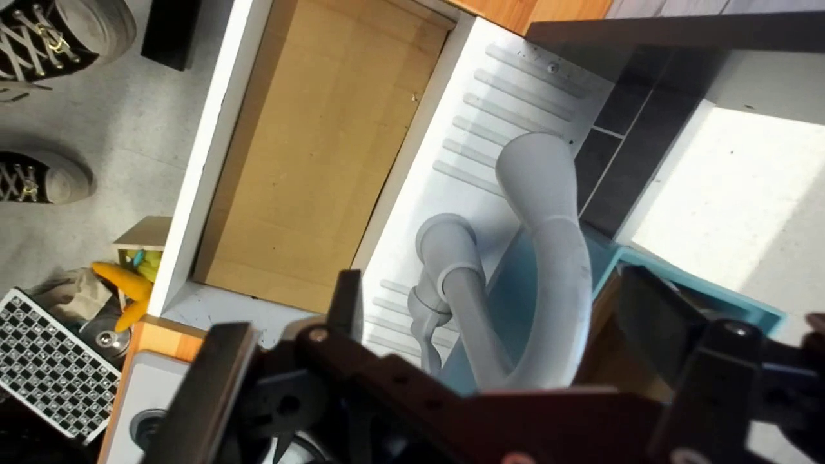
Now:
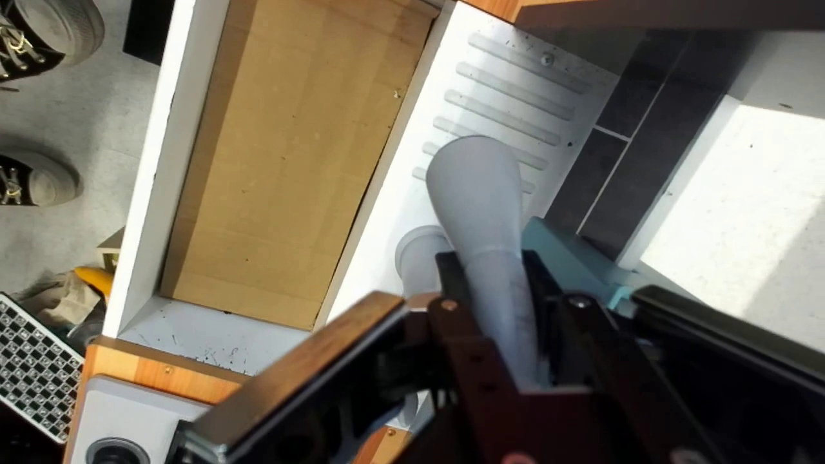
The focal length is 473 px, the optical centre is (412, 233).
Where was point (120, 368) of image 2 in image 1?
[163, 344]
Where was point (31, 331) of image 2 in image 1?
[44, 326]
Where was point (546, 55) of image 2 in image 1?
[552, 64]
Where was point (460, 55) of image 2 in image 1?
[478, 63]
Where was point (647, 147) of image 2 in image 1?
[637, 144]
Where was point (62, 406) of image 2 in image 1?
[73, 400]
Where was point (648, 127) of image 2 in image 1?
[638, 127]
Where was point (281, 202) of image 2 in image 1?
[307, 195]
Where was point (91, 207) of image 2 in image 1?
[103, 205]
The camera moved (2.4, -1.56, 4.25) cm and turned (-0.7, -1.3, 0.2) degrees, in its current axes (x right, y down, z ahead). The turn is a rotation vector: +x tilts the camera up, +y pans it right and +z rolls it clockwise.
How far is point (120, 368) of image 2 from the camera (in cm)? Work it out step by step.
In image 1: (163, 344)
Lens distortion: small
With the camera's turn undone = (163, 344) rotated by (0.7, 1.3, -0.2) degrees = (178, 338)
Shift in x = 178 - 120 = 58 px
Pixels from centre = 178 - 412 = -234 px
Depth = (focal length * move right - pixels from centre * move ahead) / shift = (473 * 2.4 - (-234) * 4.25) / 58 = (1135.2 - (-994.5)) / 58 = 2129.7 / 58 = 36.7 cm
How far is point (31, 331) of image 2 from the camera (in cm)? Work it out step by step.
In image 1: (44, 326)
Lens distortion: small
With the camera's turn undone = (44, 326) rotated by (0.7, 1.3, -0.2) degrees = (62, 320)
Shift in x = 62 - 31 = 31 px
Pixels from centre = 62 - 412 = -350 px
Depth = (focal length * move right - pixels from centre * move ahead) / shift = (473 * 2.4 - (-350) * 4.25) / 31 = (1135.2 - (-1487.5)) / 31 = 2622.7 / 31 = 84.6 cm
